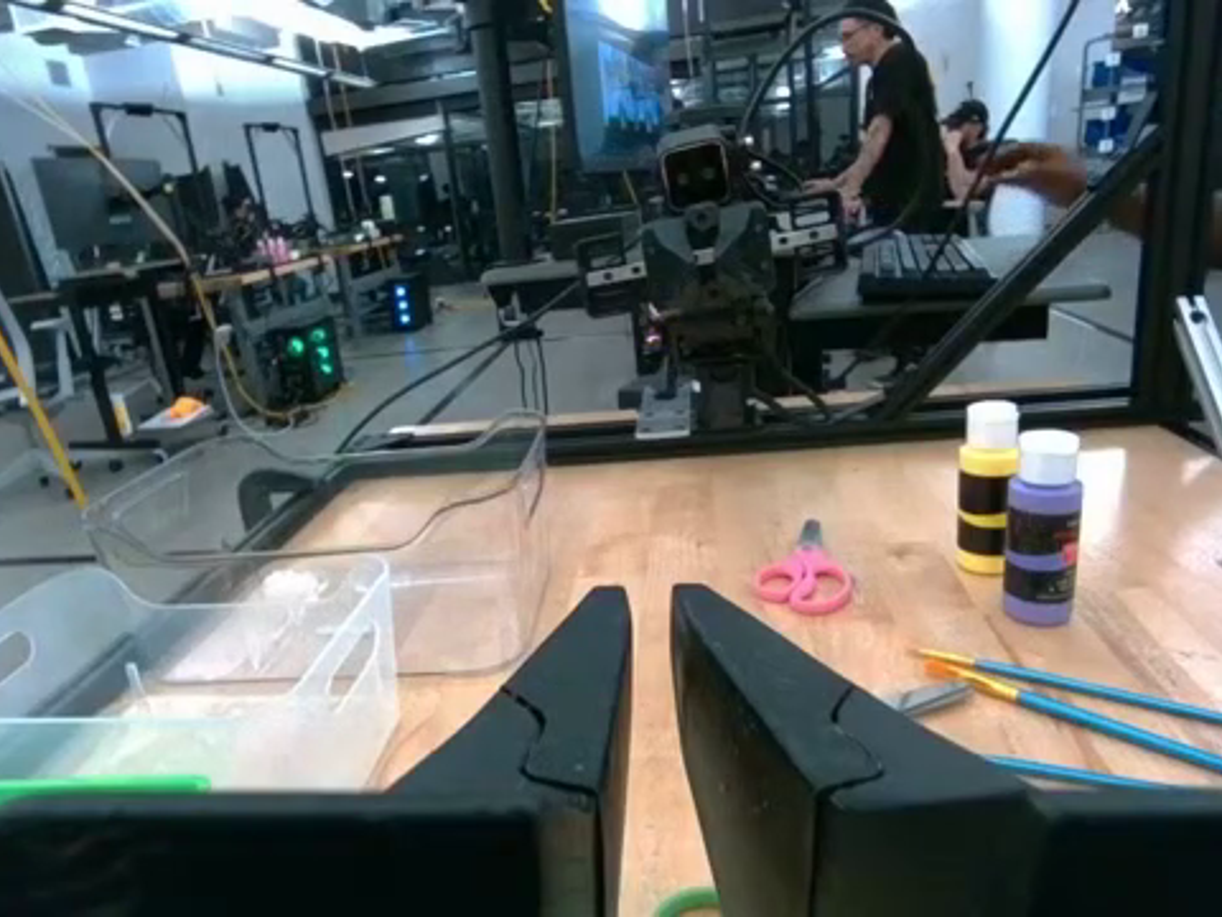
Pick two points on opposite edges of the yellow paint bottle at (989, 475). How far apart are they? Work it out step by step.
Actual span ≈ 10.3 cm
Endpoints: (985, 574), (992, 401)
Span in the image = √((992 - 985)² + (574 - 401)²) = 173 px
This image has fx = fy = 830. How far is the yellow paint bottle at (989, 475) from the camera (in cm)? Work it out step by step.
Distance from the camera = focal length · actual span / span in the image = 830 · 10.3 / 173 = 49.4 cm
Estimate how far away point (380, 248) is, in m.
4.962
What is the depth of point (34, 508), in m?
3.567
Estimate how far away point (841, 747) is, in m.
0.064
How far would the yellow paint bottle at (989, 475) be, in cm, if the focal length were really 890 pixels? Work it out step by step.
Distance from the camera = focal length · actual span / span in the image = 890 · 10.3 / 173 = 53.0 cm
